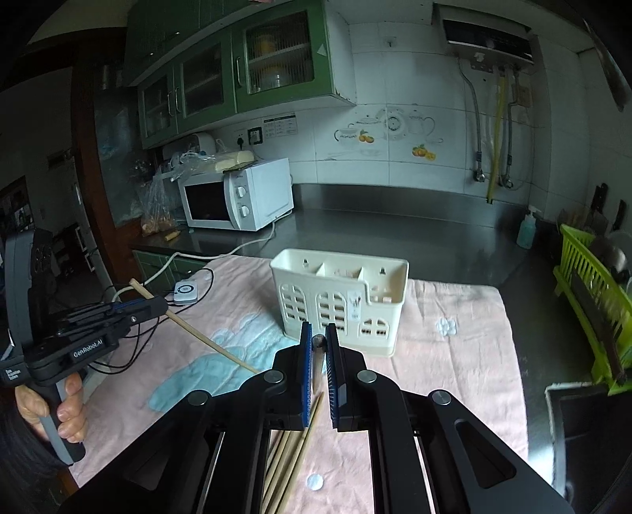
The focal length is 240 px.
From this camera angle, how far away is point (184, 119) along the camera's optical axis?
803 mm

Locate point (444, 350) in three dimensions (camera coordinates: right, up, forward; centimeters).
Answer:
(21.7, -13.6, 35.0)

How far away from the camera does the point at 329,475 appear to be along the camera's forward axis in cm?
20.7

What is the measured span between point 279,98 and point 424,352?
2.648ft

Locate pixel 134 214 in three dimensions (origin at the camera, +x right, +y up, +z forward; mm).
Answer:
(-1083, 330, 1142)

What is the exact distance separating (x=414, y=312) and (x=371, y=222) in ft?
1.826

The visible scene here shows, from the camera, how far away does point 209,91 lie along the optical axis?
72.2cm

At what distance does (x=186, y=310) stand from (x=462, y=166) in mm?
1073

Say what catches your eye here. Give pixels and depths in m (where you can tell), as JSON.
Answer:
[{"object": "soap bottle", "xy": [527, 229]}, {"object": "cream utensil holder", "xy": [340, 301], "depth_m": 0.328}, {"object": "dark sink", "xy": [585, 427]}]

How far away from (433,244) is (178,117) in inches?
45.99

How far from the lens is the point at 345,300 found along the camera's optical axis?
32.5cm

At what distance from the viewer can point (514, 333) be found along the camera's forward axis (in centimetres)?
35.6

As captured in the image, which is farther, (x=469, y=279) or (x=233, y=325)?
(x=469, y=279)

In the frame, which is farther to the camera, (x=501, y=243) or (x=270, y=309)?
(x=501, y=243)

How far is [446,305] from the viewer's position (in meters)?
0.445

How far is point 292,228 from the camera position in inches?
36.30

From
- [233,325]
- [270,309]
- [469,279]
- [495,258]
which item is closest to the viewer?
[233,325]

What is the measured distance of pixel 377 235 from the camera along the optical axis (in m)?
0.812
